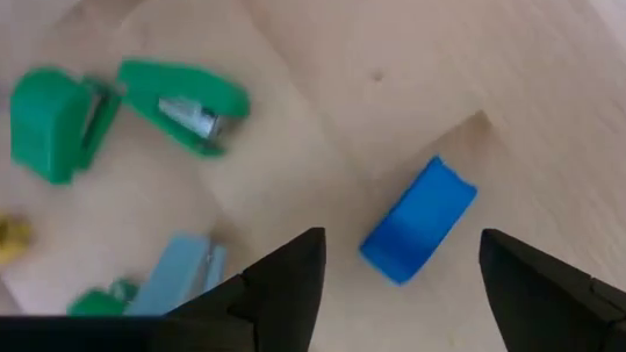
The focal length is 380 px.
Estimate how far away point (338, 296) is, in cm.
13.4
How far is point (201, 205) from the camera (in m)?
0.14
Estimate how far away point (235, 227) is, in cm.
13.6
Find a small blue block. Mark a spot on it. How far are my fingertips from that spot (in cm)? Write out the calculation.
Where the fingertips would meet: at (401, 245), depth ≈ 11.0 cm
Small blue block: at (401, 244), depth ≈ 10.9 cm
Ahead = object depth − fingertip depth = 10.9 − 11.0 = -0.1 cm
Right of the fingertips ≈ 0.0 cm
Down from the fingertips ≈ 0.0 cm
Total distance = √(ahead² + right² + down²) = √((-0.1)² + 0.0² + 0.0²) = 0.1 cm
